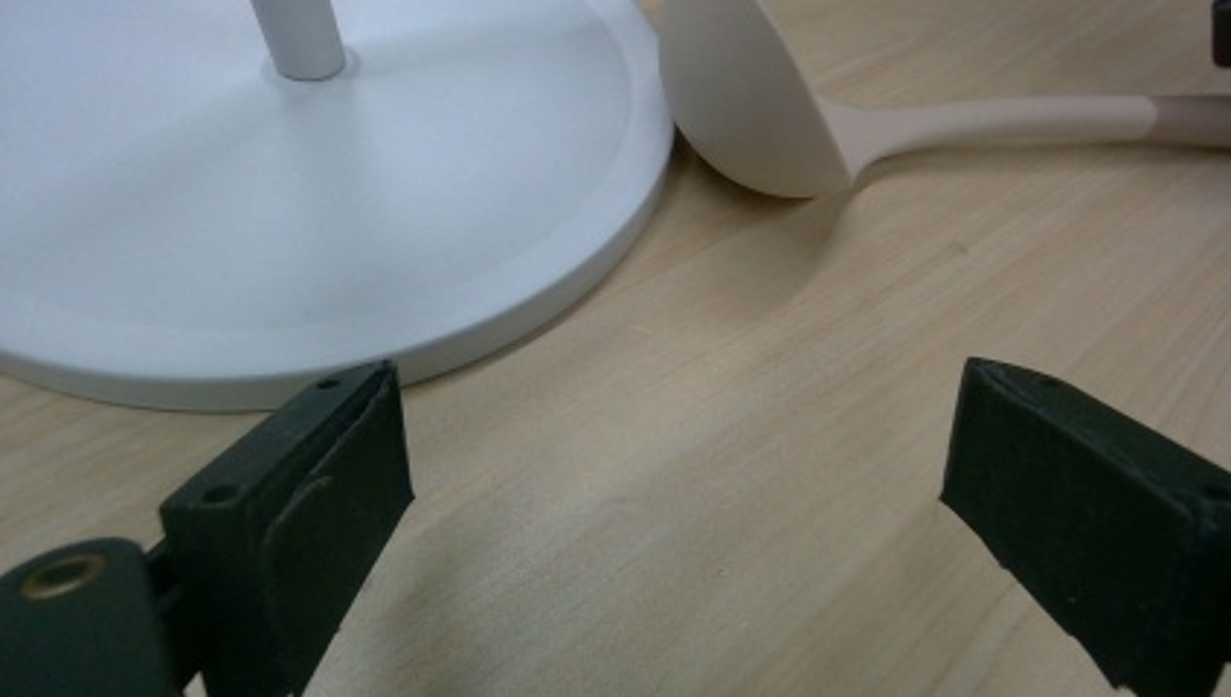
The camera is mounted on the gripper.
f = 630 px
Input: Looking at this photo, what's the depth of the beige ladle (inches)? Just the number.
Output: 6
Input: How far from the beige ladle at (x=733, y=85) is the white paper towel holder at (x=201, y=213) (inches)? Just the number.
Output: 5
